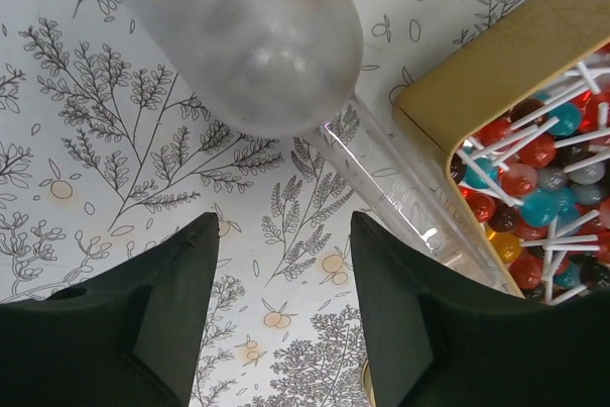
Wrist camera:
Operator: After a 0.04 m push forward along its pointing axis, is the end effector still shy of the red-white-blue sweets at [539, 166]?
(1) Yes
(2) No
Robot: 2
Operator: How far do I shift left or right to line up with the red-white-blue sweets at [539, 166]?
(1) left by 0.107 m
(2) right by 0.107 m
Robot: 2
